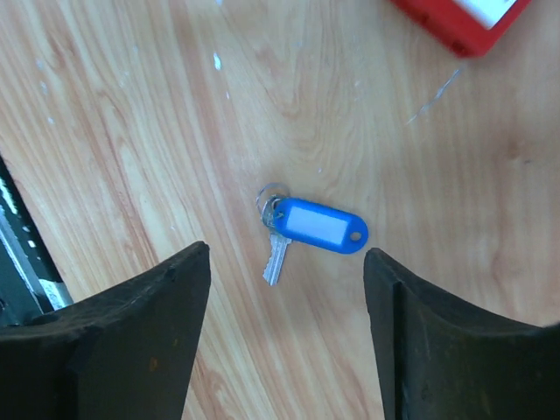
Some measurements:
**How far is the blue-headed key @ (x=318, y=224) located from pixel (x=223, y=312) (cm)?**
8.4 centimetres

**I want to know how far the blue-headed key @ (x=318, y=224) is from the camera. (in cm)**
18.6 centimetres

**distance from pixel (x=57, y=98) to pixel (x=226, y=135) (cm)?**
9.1 centimetres

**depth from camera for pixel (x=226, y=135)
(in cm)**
18.7 centimetres

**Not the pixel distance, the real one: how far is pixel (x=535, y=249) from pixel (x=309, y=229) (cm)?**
11.2 centimetres

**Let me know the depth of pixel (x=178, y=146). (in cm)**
19.4 centimetres

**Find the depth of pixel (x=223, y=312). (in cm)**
22.5 centimetres

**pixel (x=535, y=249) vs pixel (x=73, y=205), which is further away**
pixel (x=73, y=205)

